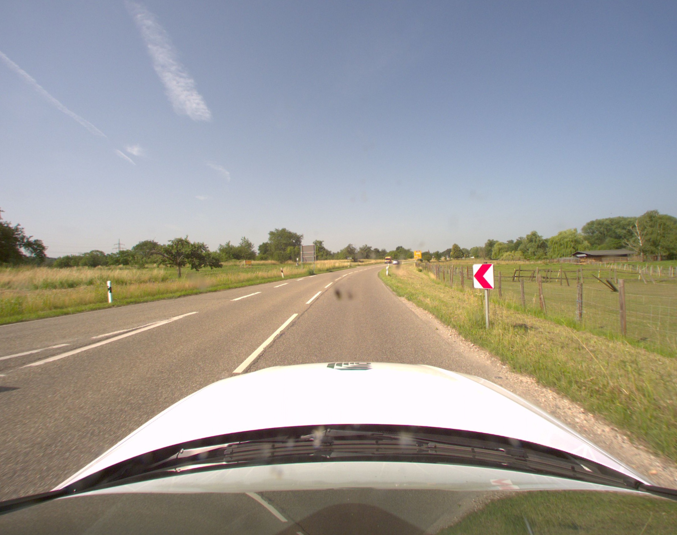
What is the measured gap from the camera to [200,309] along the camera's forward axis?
908 cm

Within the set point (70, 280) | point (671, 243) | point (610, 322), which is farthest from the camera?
point (671, 243)

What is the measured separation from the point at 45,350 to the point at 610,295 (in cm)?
2459

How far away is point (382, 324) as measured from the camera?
21.5 ft

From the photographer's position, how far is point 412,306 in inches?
354

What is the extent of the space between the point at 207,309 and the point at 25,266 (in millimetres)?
35518

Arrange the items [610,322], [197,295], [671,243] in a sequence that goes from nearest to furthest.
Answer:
1. [610,322]
2. [197,295]
3. [671,243]

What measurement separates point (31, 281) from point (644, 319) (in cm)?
3608

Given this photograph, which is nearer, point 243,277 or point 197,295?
point 197,295

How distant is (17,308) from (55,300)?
1093 mm

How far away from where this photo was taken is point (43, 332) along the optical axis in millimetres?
6684

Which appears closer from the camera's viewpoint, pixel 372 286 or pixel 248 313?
pixel 248 313

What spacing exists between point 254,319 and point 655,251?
4377 inches

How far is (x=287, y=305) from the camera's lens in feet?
31.9

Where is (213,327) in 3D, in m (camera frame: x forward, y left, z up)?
(6.43, 2.94, -1.39)

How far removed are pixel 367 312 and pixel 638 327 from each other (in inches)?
355

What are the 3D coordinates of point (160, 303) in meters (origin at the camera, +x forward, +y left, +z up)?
(11.88, 7.67, -1.50)

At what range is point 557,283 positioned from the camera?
24250mm

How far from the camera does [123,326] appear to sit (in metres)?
6.99

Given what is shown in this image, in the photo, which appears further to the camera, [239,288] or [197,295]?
[239,288]

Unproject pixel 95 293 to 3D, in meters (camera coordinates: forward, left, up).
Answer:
(13.41, 11.79, -1.23)

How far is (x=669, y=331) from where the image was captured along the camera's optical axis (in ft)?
27.0

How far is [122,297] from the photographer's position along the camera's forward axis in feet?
44.2
